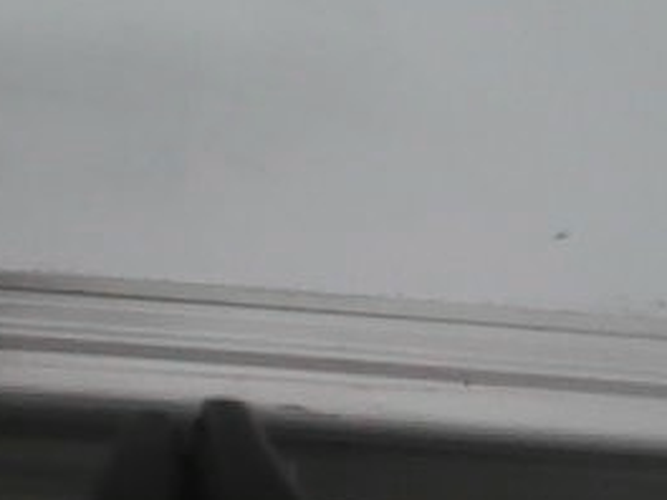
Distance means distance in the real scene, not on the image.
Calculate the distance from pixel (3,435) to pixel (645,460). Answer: 9.6 cm
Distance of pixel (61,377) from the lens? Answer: Maybe 18.0 cm.
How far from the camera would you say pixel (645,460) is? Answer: 19.4 cm.
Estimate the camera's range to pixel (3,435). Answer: Estimated at 18.6 cm.
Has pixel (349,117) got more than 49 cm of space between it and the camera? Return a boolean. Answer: False
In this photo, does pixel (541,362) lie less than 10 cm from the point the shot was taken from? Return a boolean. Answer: False
